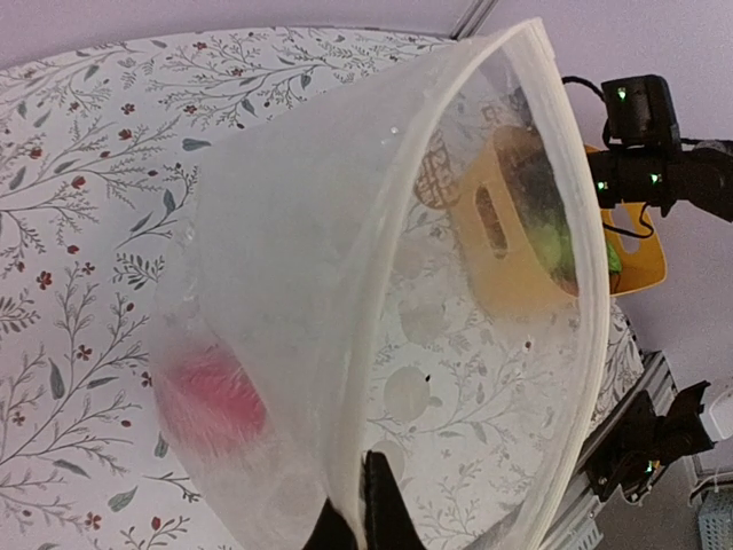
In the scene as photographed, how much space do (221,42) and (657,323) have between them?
82.9 cm

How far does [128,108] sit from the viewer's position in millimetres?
362

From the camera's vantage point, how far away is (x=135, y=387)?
0.273 metres

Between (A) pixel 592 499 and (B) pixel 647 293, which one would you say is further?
(B) pixel 647 293

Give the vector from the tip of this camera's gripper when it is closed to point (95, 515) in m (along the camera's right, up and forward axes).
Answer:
(-0.212, -0.143, 0.123)

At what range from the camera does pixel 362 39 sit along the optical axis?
0.556 metres

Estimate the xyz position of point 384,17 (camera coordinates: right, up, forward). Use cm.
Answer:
(3.7, 44.4, 59.1)

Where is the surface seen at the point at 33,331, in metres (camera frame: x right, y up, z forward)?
(-0.283, -0.053, 0.250)

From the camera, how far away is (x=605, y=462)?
40.5 centimetres

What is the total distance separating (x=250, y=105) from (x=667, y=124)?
17.52 inches

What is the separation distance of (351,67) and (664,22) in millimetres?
496

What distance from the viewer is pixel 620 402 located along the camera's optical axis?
1.530ft

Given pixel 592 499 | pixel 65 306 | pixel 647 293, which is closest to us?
pixel 65 306

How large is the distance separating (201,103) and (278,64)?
131 mm

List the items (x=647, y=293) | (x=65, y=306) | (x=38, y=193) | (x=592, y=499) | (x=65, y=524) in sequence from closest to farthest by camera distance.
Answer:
1. (x=65, y=524)
2. (x=65, y=306)
3. (x=38, y=193)
4. (x=592, y=499)
5. (x=647, y=293)

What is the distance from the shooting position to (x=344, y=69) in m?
0.508

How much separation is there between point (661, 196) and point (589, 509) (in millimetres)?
384

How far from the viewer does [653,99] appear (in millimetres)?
269

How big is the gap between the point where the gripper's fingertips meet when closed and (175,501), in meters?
0.252

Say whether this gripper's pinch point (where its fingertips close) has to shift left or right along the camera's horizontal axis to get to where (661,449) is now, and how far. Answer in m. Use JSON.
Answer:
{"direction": "right", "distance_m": 0.372}

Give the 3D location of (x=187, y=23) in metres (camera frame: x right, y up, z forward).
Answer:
(-0.247, 0.346, 0.436)

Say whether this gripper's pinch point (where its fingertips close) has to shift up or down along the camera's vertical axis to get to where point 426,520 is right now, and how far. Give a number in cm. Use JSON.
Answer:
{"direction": "down", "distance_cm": 17.3}

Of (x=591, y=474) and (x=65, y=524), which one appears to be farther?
(x=591, y=474)

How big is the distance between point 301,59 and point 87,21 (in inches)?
12.01

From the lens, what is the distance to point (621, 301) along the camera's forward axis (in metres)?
0.583

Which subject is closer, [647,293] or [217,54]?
[217,54]

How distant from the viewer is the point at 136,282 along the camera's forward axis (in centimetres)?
30.4
